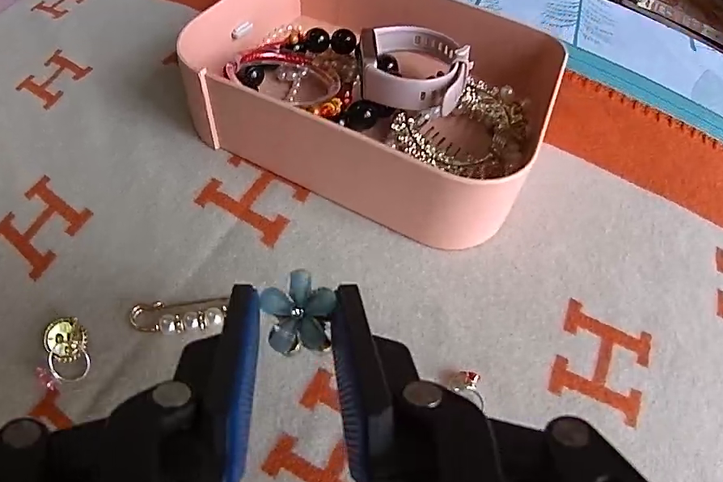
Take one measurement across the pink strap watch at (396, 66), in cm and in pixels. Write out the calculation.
Real size ≈ 5.3 cm
Opposite edges: (358, 59), (468, 79)
Size in the image = √((468 − 358)² + (79 − 59)²) = 112 px
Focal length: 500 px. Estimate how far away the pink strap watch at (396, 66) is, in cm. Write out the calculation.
Distance = focal length × real size / size in the image = 500 × 5.3 / 112 = 23.7 cm
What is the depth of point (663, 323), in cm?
17.0
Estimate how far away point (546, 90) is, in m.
0.229
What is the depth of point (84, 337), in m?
0.179
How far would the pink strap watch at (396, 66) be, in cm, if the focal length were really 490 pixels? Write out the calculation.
Distance = focal length × real size / size in the image = 490 × 5.3 / 112 = 23.2 cm
